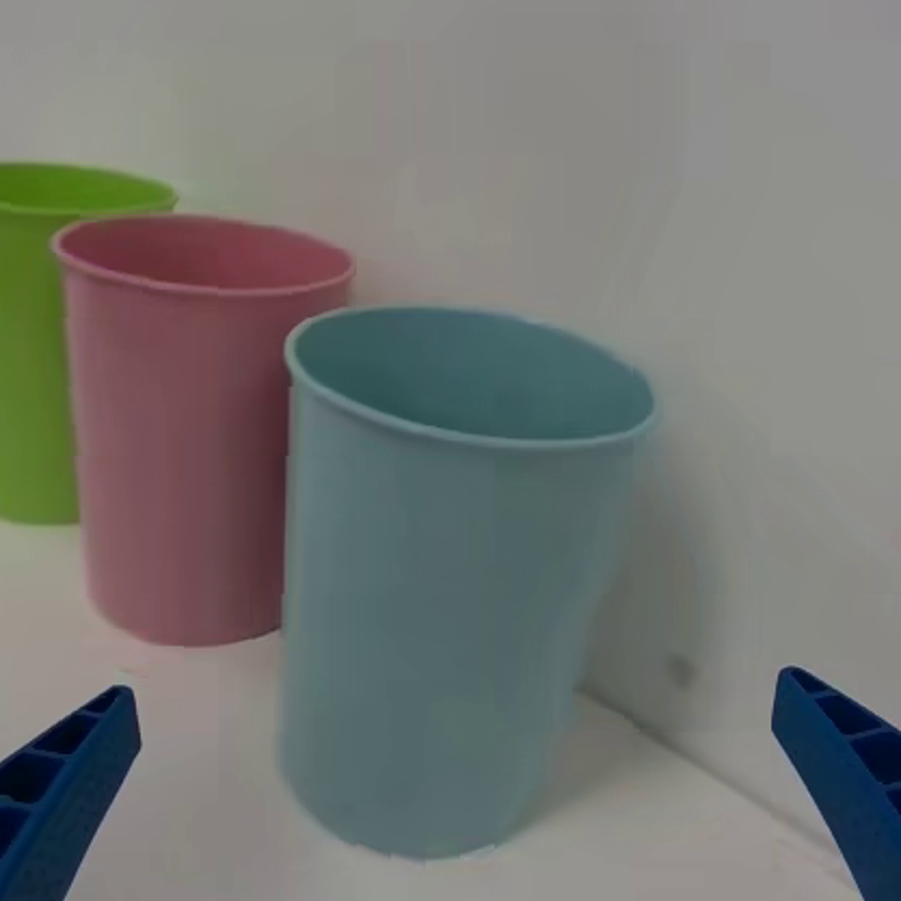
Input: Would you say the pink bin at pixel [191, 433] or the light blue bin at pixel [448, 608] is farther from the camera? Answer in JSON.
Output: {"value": "pink bin"}
